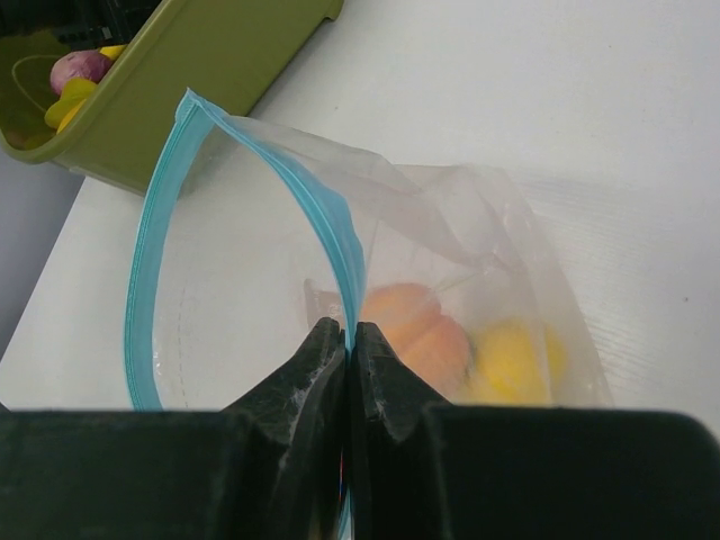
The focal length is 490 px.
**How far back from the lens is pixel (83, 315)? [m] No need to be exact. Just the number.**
0.60

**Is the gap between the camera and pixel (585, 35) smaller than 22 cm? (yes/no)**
No.

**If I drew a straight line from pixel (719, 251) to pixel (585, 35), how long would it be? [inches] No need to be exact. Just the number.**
8

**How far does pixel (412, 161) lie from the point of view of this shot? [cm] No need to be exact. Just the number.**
45

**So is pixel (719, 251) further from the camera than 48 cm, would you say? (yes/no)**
No.

